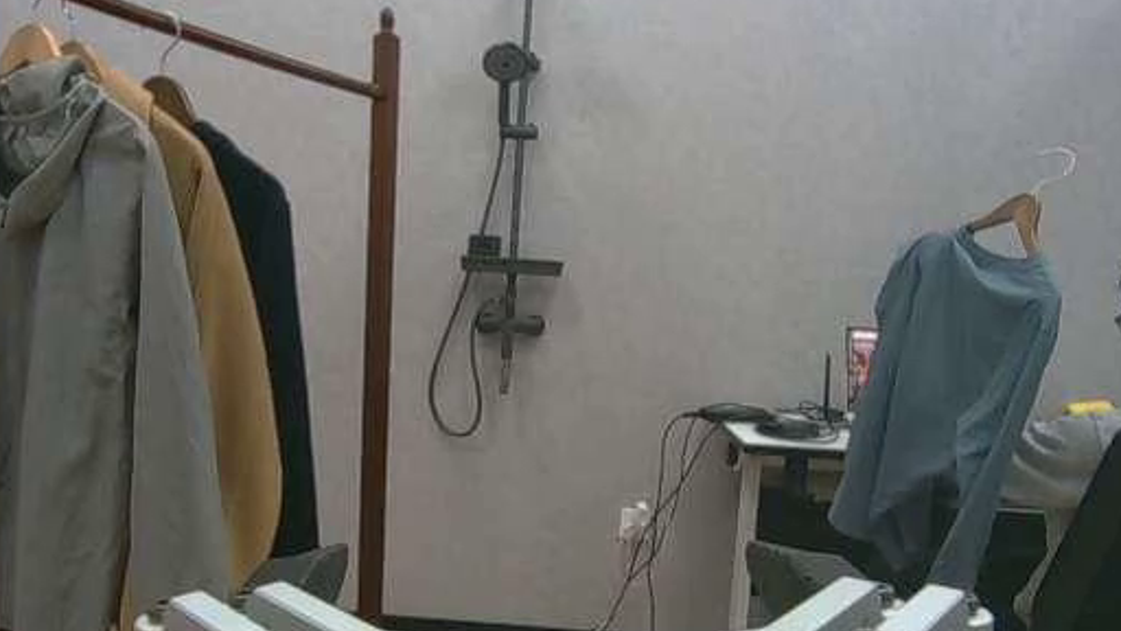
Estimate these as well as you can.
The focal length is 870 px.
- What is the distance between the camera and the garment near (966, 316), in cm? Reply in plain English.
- From where the picture was taken, the garment near (966, 316) is about 143.3 cm away.
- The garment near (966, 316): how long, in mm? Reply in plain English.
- The physical length of the garment near (966, 316) comes to roughly 551 mm.
